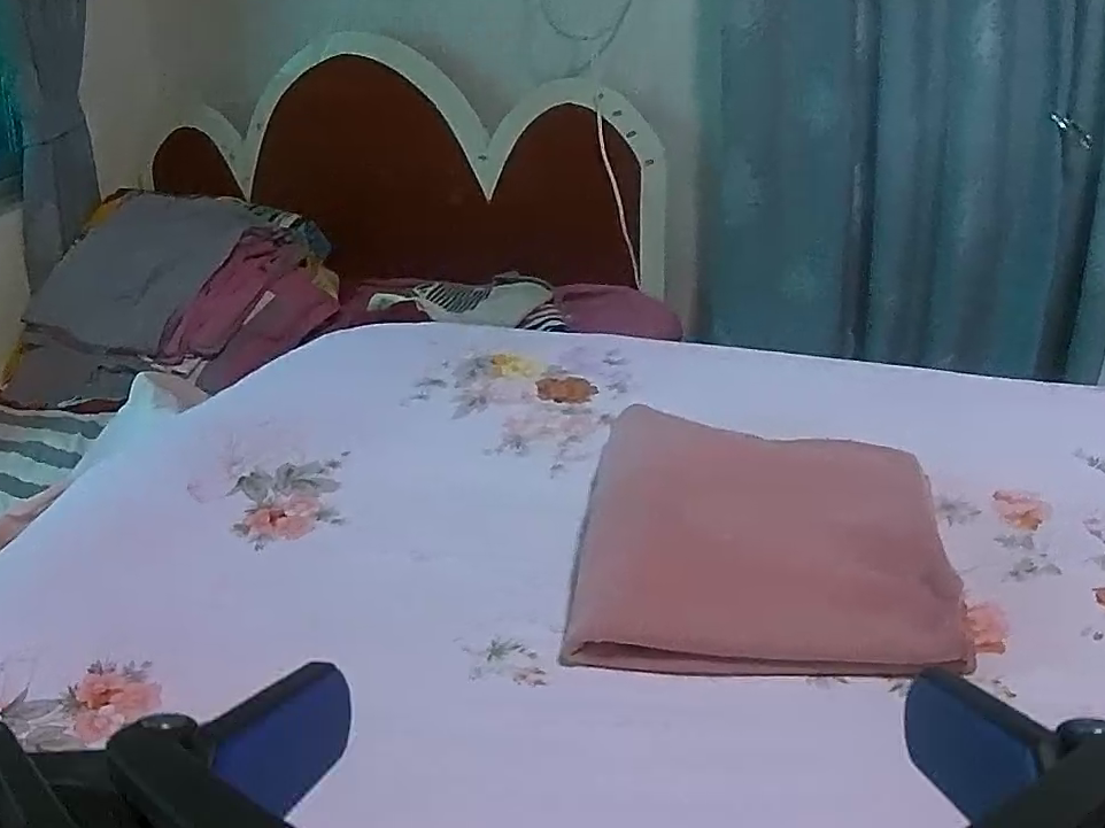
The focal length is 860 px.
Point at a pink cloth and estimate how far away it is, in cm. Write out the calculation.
Position in the image: (756, 549)
Endpoints: (580, 533), (952, 566)
Apparent size = √((952 − 580)² + (566 − 533)²) = 373 px
Physical size ≈ 25.2 cm
Distance = focal length × physical size ÷ apparent size = 860 × 25.2 ÷ 373 = 58.1 cm
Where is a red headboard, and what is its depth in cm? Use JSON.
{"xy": [422, 175], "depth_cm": 178.7}
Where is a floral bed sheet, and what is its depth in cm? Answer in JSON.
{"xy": [422, 562], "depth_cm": 58.1}
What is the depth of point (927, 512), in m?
0.599
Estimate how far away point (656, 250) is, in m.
1.765
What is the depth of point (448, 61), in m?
1.713
